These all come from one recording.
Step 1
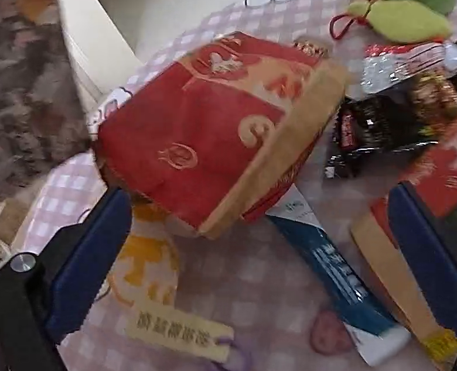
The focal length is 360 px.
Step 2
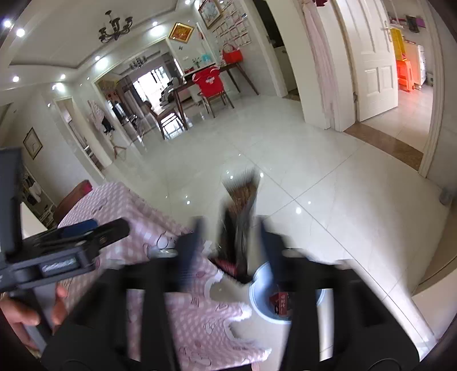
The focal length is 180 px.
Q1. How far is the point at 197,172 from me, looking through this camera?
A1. 1.66 metres

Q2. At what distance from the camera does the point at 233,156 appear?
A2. 1.61 metres

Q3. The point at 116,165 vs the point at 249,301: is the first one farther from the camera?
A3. Yes

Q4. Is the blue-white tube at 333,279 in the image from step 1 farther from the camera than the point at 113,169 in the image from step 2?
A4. No

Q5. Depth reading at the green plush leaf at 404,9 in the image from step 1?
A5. 0.18 metres

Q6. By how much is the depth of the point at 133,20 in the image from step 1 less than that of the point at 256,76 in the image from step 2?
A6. 0.37 metres

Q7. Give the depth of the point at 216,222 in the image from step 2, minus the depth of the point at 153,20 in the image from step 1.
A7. -0.93 metres

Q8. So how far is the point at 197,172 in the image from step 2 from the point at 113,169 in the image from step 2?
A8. 2.50 metres

